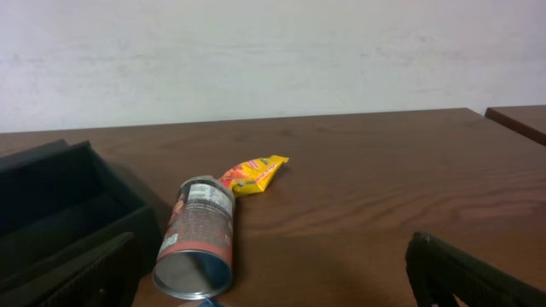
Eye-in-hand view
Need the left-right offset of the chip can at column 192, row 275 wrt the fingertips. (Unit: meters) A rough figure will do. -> Left by 0.07 meters.
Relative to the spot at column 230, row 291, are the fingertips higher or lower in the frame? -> Higher.
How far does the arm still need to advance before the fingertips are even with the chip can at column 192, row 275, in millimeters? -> Approx. 98 millimeters.
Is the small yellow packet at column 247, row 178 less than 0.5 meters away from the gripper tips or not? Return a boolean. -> True
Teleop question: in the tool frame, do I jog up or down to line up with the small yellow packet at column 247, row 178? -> Down.
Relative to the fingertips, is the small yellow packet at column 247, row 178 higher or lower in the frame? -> Higher.
